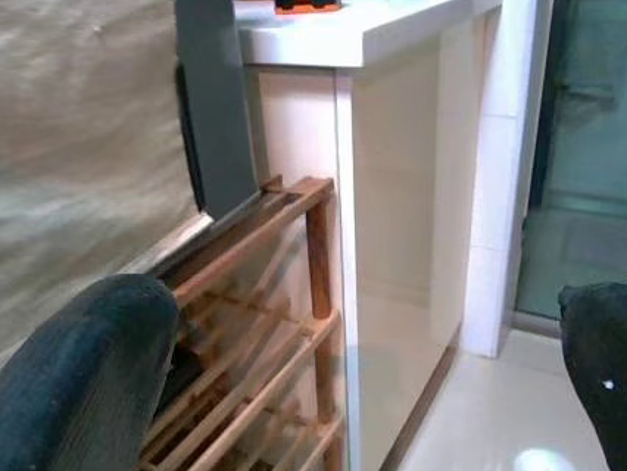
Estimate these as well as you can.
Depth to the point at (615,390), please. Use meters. 0.083 meters
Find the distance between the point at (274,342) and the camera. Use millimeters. 705 millimeters
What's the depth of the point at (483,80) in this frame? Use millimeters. 1002 millimeters
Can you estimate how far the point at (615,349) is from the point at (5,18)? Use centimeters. 33.2 centimeters
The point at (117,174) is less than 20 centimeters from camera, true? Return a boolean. False
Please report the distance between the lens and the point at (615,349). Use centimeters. 8.3 centimeters
